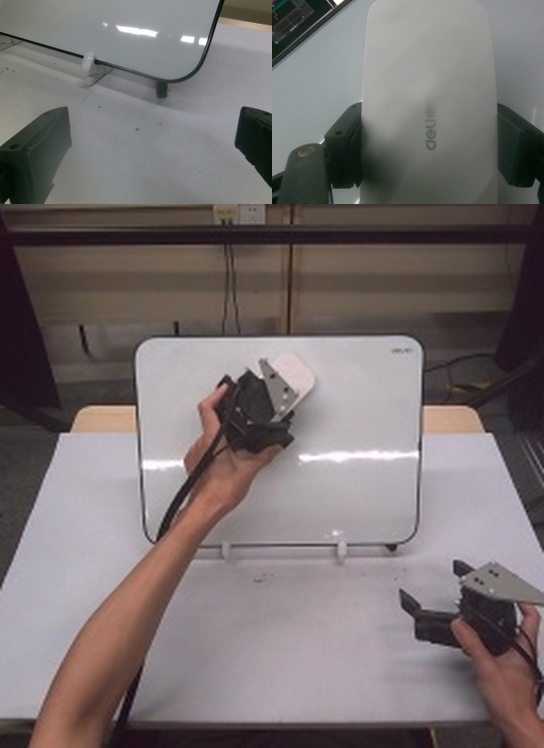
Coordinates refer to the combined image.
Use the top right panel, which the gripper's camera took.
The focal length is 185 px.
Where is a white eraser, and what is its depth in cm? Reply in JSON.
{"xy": [429, 85], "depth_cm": 8.6}
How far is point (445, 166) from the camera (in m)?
0.083
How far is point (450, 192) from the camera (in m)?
0.082
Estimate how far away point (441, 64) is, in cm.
8.7
